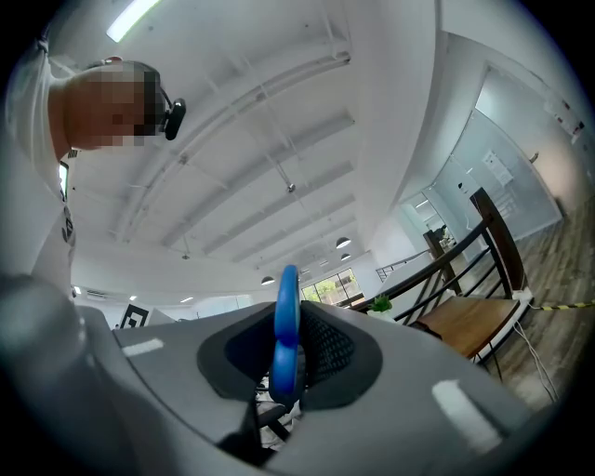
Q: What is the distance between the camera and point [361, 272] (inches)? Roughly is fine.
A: ~297 in
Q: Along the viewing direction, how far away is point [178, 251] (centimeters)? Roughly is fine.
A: ~351 cm
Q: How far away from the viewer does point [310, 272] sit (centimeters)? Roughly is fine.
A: ~776 cm
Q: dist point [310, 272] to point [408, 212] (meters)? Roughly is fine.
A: ~5.73 m
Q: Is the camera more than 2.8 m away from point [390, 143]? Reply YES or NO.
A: NO
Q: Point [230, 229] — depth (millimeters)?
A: ~4221 mm
